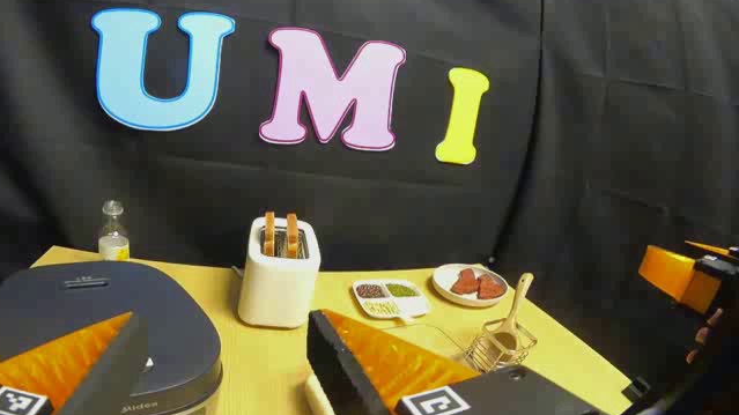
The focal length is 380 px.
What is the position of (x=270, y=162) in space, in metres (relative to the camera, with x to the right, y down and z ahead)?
(-0.222, -0.114, 0.801)

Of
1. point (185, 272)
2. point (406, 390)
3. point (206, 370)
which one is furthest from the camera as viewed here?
point (185, 272)

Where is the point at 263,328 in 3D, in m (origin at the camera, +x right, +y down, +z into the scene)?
(-0.176, 0.259, 0.632)

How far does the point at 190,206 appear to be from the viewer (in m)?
0.764

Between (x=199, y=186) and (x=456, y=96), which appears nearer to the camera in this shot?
(x=199, y=186)

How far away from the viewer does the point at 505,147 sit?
0.983 meters

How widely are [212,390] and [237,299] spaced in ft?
1.371

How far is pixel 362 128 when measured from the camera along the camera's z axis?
84.6cm

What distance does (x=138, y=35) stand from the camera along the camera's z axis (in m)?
0.597

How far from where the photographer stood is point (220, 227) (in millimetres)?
803

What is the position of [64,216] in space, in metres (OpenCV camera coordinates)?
(-0.676, 0.052, 0.630)

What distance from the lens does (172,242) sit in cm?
77.1

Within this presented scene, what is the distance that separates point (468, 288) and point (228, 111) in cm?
73.7

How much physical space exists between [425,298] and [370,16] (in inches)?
29.23

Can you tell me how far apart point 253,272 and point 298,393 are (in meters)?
0.247

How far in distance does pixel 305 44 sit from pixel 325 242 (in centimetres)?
52.6

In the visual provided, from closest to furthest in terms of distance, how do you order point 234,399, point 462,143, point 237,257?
1. point 234,399
2. point 237,257
3. point 462,143

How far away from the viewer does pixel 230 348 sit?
0.553 m

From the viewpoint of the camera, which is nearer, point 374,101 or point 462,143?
point 374,101

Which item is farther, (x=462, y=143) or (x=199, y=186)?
(x=462, y=143)

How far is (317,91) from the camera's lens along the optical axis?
0.795 m

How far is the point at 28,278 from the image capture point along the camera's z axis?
29.1cm

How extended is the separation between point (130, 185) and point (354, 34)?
66.3 centimetres
